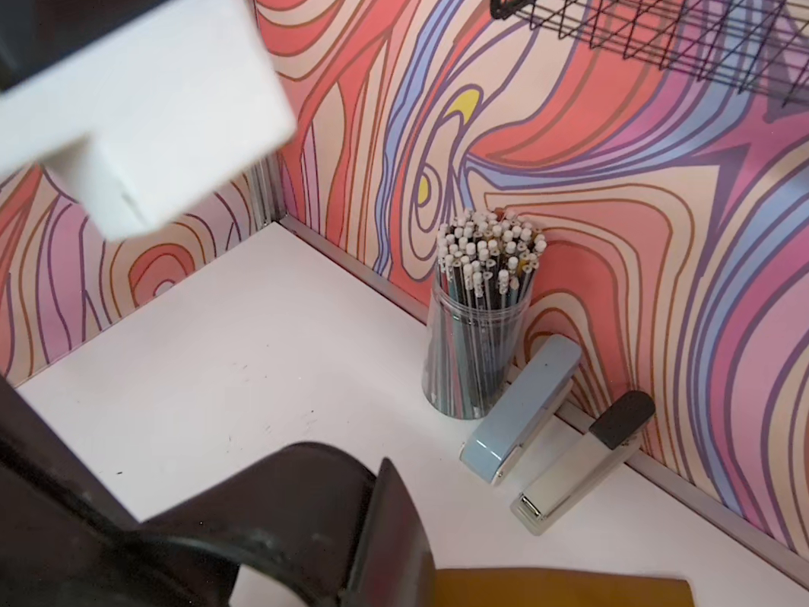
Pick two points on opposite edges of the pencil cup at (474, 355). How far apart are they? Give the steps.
True size ≈ 7.5 cm
Opposite edges: (428, 349), (509, 361)
Size in pixels = sqrt((509 - 428)^2 + (361 - 349)^2) = 82 px
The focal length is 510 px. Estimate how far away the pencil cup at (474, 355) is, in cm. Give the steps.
Distance = focal length * true size / size in pixels = 510 * 7.5 / 82 = 46.6 cm
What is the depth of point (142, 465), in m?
0.510
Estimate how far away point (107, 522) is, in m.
0.097
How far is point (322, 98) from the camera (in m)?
0.589
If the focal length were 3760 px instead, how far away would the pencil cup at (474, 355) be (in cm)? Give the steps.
Distance = focal length * true size / size in pixels = 3760 * 7.5 / 82 = 343.9 cm
